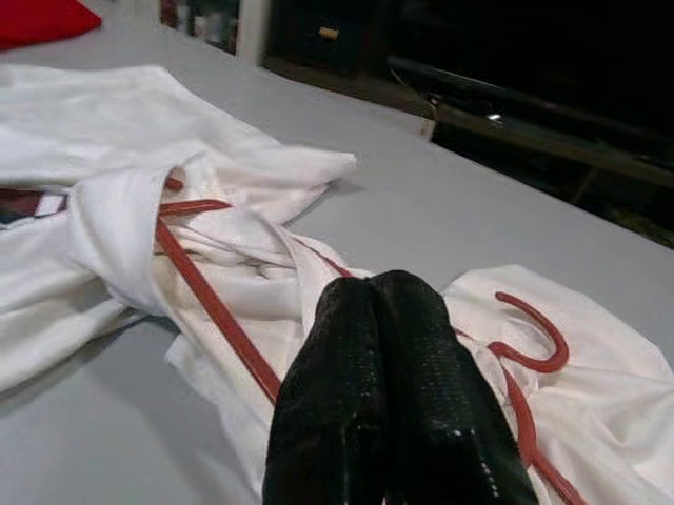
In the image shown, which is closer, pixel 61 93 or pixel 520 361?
pixel 520 361

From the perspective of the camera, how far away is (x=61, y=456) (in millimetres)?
167

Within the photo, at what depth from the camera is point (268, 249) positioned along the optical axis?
226 mm

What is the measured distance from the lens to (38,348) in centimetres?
18.6

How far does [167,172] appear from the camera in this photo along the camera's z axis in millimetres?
238

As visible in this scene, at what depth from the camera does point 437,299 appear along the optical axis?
0.08 metres

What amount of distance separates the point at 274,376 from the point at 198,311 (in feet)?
0.18

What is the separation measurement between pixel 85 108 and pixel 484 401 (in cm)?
49.5

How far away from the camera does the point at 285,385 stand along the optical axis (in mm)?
68

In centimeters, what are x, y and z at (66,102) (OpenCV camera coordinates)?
(-27.4, -14.8, 43.5)

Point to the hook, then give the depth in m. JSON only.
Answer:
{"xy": [560, 349], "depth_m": 0.250}

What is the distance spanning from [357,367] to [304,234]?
0.939 ft

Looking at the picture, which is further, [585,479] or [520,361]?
[520,361]

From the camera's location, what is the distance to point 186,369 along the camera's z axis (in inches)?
8.17

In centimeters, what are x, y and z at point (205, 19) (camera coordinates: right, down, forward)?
(-41.0, -71.6, 133.7)

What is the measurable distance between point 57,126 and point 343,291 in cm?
41.3

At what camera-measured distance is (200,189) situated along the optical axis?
0.916 ft

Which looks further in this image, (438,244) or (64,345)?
(438,244)
